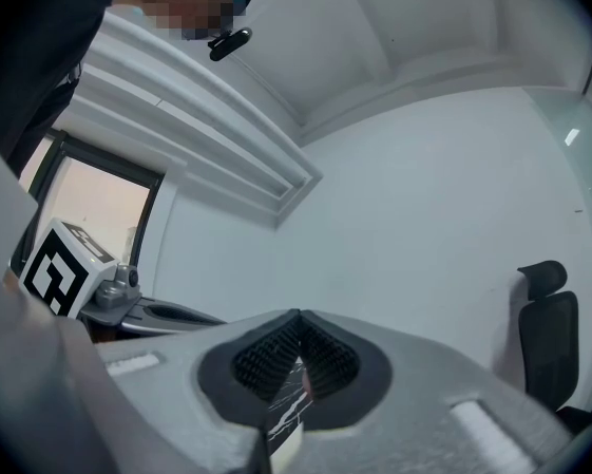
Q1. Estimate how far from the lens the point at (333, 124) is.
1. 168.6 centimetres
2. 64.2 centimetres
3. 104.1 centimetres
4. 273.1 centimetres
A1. 1.

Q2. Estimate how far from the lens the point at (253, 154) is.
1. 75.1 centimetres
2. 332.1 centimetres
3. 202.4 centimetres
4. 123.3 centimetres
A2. 4.

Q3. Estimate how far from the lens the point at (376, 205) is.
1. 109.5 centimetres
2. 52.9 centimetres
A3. 1.

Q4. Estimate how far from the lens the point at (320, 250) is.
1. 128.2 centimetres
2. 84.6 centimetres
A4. 1.

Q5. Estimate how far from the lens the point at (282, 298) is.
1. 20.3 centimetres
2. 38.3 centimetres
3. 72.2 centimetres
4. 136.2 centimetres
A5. 4.

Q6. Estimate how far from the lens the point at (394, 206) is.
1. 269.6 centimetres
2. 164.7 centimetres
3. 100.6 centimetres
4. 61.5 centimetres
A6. 3.

